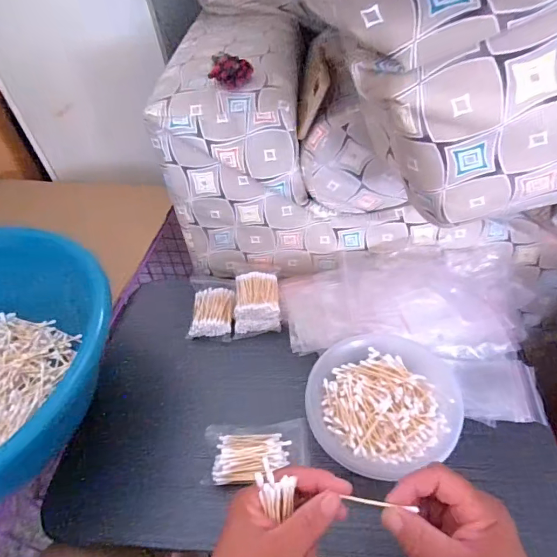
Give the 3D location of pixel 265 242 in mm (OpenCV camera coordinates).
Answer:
(-19, -55, 642)

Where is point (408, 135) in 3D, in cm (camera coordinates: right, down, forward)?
(11.2, -12.3, 36.0)

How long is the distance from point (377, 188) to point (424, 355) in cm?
22.5

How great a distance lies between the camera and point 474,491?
0.968 feet

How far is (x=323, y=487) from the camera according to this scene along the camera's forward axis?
0.309 m

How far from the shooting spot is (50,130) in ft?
2.793

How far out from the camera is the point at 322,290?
611 mm

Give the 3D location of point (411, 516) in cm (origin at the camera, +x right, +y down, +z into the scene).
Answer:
(9.5, 17.0, 29.5)

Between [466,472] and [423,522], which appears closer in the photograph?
[423,522]

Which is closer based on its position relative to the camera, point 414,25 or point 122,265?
point 414,25

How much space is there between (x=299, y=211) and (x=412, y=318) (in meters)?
0.213

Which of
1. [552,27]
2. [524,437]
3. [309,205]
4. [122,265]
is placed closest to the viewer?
[552,27]

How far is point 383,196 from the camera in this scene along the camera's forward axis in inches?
22.41

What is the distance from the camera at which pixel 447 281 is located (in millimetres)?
573

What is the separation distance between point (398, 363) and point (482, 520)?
230 millimetres

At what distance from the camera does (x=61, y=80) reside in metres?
0.800

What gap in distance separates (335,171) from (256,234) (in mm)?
155

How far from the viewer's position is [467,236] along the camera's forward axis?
1.994 ft

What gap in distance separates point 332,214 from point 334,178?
5.9cm

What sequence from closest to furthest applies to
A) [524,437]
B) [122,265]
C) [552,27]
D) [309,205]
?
[552,27] → [524,437] → [309,205] → [122,265]

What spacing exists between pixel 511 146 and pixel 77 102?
797mm

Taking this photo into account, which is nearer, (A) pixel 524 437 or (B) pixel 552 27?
(B) pixel 552 27

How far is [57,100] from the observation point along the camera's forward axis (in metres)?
0.817
